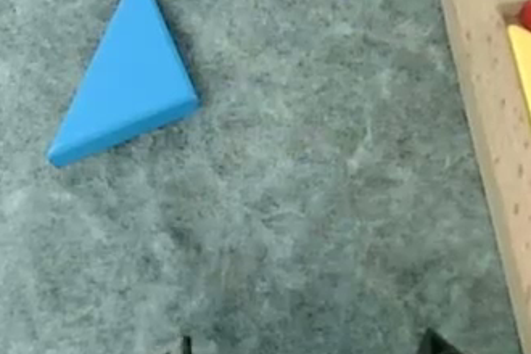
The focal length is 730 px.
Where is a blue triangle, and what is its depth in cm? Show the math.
Location: (126, 76)
Edge pixels: (88, 63), (192, 111)
Size in pixels = √((192 − 88)² + (111 − 63)²) = 115 px
Physical size ≈ 2.4 cm
Depth = focal length × physical size / size in pixels = 730 × 2.4 / 115 = 15.2 cm
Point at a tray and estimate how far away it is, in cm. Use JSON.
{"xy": [491, 123], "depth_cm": 14.5}
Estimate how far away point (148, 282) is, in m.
0.149
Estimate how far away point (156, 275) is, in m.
0.149
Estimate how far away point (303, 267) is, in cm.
14.8
